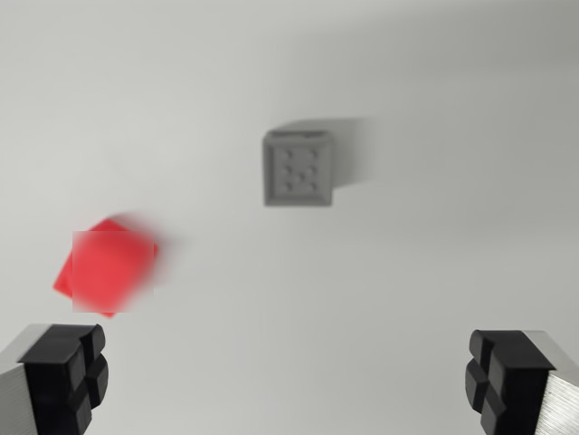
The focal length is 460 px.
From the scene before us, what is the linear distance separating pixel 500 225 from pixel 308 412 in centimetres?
27.1

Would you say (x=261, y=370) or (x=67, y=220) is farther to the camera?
(x=261, y=370)

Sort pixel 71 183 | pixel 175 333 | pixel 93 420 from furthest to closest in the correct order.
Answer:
pixel 93 420, pixel 175 333, pixel 71 183

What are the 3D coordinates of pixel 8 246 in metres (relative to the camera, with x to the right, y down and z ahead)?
(-0.271, 0.026, 0.435)

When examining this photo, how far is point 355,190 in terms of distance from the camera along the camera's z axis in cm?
41.4

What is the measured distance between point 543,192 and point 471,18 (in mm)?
164

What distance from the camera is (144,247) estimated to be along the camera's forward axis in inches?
16.49

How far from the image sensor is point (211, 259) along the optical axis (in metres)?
0.43

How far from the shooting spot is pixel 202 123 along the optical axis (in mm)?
399

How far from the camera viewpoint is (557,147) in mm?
401

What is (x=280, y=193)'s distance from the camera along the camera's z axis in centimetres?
36.6

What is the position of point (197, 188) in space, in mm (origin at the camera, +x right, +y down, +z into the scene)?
(-89, -28, 415)

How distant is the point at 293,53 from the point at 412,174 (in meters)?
0.15

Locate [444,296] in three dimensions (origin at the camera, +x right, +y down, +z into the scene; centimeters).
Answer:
(14.3, 7.5, 44.3)

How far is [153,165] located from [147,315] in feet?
0.49

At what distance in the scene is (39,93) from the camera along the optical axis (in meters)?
0.39

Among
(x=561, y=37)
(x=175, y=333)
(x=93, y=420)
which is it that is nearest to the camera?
(x=561, y=37)

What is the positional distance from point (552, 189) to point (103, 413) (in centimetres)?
49.6

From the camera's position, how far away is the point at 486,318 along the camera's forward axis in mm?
449

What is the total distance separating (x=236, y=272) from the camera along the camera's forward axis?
43.9 centimetres

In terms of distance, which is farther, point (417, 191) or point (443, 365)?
point (443, 365)

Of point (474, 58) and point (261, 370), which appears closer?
point (474, 58)

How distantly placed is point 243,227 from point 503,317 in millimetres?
266
